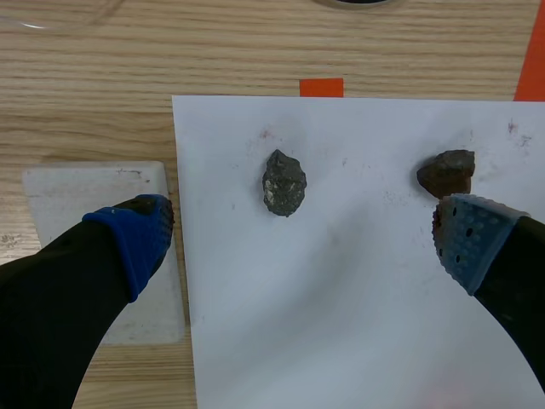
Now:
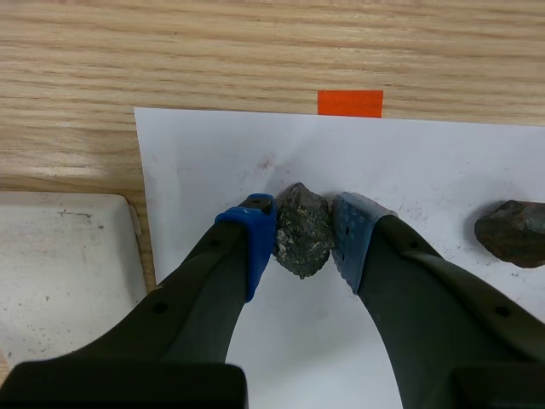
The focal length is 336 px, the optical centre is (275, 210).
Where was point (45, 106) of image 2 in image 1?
[108, 97]
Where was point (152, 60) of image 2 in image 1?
[186, 62]
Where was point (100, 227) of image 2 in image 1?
[147, 181]
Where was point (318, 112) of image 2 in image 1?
[300, 95]
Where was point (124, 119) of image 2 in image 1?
[164, 104]
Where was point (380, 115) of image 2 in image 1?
[342, 95]
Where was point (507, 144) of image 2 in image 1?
[431, 113]
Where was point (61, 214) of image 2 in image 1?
[119, 172]
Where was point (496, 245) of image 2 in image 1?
[432, 185]
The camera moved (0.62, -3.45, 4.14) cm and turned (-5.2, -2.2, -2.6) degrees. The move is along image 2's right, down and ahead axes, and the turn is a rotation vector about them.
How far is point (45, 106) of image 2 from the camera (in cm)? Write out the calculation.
Match in image 1: (108, 97)
Lens distortion: small
Without the rotation = (108, 97) rotated by (5.2, 2.2, 2.6) degrees = (124, 57)
Disparity in x = 124 - 45 = 79 px
Pixels from centre = 124 - 275 = -151 px
Depth = (focal length · move right - pixels from centre · move ahead) / disparity = (336 · 0.62 - (-151) · 4.14) / 79 = (208.32 - (-625.14)) / 79 = 833.46 / 79 = 10.6 cm
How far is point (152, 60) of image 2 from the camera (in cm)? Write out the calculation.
Match in image 1: (186, 62)
Lens distortion: small
Without the rotation = (186, 62) rotated by (5.2, 2.2, 2.6) degrees = (204, 22)
Disparity in x = 204 - 152 = 52 px
Pixels from centre = 204 - 275 = -71 px
Depth = (focal length · move right - pixels from centre · move ahead) / disparity = (336 · 0.62 - (-71) · 4.14) / 52 = (208.32 - (-293.94)) / 52 = 502.26 / 52 = 9.7 cm
